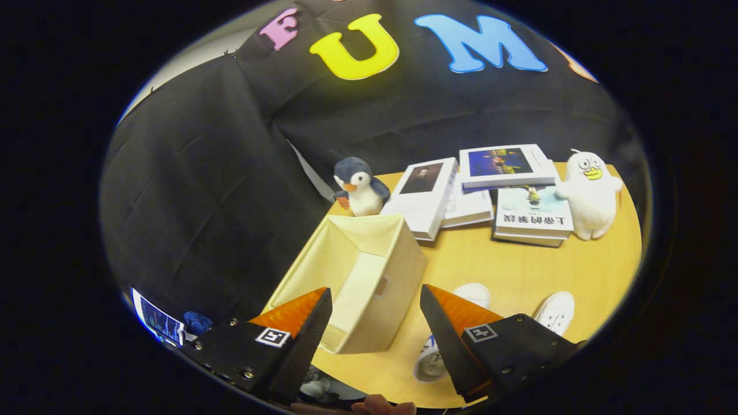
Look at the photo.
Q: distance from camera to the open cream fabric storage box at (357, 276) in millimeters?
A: roughly 455 millimeters
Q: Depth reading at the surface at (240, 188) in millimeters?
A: roughly 788 millimeters
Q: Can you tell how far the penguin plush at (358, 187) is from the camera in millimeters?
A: roughly 510 millimeters
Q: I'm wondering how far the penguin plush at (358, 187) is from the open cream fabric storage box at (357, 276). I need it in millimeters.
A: roughly 272 millimeters
